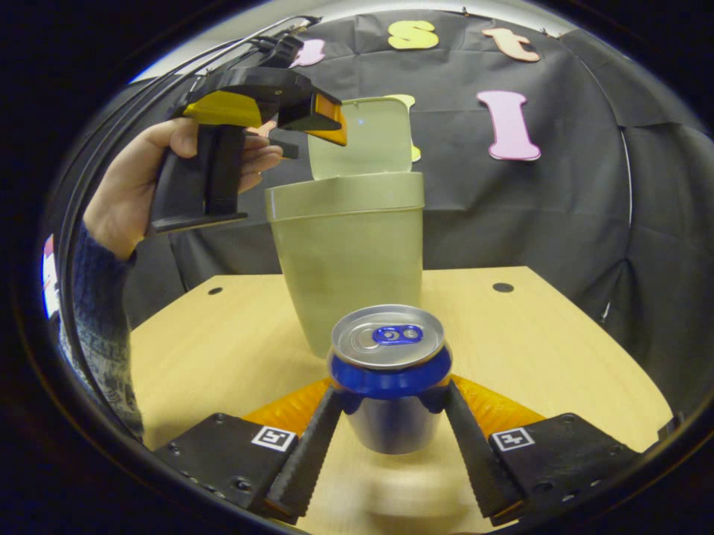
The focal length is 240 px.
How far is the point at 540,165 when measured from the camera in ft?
1.586

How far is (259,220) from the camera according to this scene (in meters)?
0.776

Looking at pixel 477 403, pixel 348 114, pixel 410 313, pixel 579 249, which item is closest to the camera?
pixel 477 403

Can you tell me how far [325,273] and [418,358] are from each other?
220 millimetres

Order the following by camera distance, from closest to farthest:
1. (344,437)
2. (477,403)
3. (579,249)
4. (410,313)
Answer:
(477,403)
(410,313)
(344,437)
(579,249)

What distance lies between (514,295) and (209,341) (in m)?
0.727

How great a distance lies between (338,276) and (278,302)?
0.363 meters

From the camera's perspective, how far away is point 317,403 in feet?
0.336

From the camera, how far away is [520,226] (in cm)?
59.0

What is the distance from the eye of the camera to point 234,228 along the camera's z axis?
800 millimetres

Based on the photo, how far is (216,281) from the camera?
0.830 meters

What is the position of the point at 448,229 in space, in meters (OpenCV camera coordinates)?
(0.269, -0.130, 0.665)

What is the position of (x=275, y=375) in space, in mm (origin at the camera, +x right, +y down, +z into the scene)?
(-142, 197, 336)

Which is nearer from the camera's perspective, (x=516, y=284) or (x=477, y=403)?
(x=477, y=403)

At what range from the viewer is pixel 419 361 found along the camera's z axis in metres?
0.094

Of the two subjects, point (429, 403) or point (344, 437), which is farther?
point (344, 437)

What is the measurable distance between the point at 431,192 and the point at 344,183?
47.8 centimetres

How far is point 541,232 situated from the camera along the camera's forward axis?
56.6cm

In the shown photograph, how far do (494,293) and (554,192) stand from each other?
43.1 centimetres

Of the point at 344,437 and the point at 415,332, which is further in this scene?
the point at 344,437

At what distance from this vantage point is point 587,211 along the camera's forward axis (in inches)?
18.15

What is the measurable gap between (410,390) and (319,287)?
0.236 meters

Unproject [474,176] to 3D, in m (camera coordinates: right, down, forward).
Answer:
(0.330, -0.308, 0.581)
